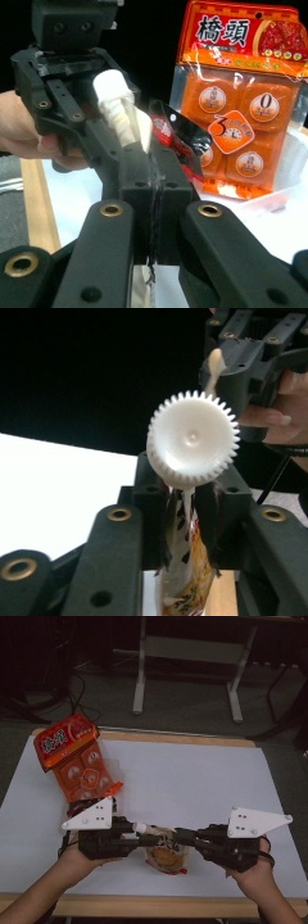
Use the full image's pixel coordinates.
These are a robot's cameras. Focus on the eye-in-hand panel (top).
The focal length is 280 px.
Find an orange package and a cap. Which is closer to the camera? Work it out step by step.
Orange package: at (243, 109), depth ≈ 37.9 cm
Cap: at (112, 87), depth ≈ 16.7 cm
Comparison: 16.7 < 37.9
Closer: cap
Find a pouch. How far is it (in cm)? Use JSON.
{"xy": [172, 135], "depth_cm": 32.2}
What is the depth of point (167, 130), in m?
0.329
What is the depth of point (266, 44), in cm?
36.5
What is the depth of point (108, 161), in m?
0.140
